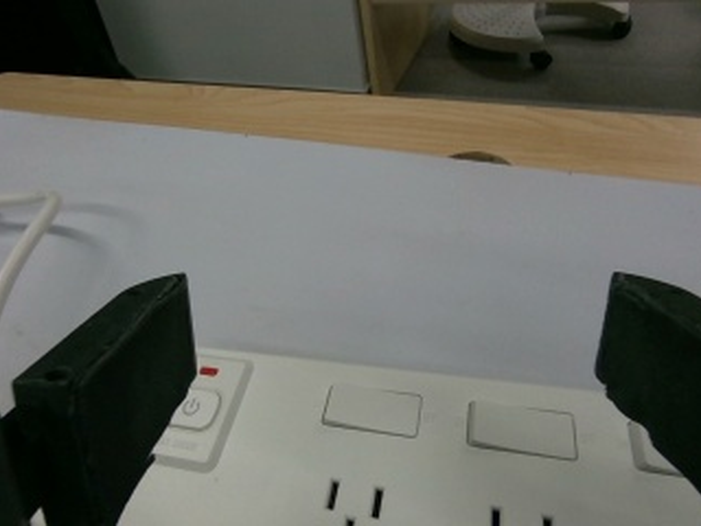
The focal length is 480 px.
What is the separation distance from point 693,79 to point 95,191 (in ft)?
5.37

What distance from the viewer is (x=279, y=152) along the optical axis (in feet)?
0.98

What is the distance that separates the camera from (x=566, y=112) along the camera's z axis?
32.2cm

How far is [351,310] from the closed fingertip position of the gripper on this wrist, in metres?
0.10

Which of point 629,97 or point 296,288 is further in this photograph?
point 629,97

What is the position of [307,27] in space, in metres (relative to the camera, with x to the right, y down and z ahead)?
(-0.116, -0.642, 1.293)

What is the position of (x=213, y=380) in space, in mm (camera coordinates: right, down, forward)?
(-46, 40, 162)

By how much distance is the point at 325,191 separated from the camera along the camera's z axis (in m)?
0.27

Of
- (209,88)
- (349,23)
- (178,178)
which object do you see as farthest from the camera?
(349,23)

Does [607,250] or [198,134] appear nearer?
[607,250]

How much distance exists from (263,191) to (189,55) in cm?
139.5

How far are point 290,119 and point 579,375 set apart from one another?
27.5 centimetres

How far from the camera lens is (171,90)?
0.43 m

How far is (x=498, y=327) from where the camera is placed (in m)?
0.19

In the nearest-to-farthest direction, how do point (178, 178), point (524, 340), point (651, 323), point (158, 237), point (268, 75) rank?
point (651, 323) → point (524, 340) → point (158, 237) → point (178, 178) → point (268, 75)

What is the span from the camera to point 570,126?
1.018ft

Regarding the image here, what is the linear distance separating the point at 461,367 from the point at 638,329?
103 mm

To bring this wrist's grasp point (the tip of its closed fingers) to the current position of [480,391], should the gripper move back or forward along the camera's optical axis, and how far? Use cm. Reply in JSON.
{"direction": "forward", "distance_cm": 3.4}

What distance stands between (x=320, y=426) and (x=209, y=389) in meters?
0.04

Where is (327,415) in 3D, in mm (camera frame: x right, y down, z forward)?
(-7, 47, 148)

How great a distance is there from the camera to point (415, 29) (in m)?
1.59

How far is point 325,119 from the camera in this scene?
35.6 centimetres

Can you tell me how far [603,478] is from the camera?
0.12 metres

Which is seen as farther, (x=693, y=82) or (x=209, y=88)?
(x=693, y=82)

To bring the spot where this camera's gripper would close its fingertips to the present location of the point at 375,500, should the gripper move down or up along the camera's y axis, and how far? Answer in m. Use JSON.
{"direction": "down", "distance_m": 0.059}

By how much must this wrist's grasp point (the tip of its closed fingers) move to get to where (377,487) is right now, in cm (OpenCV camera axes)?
(-0.2, 5.6, 2.0)

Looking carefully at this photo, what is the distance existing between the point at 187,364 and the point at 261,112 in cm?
31.7
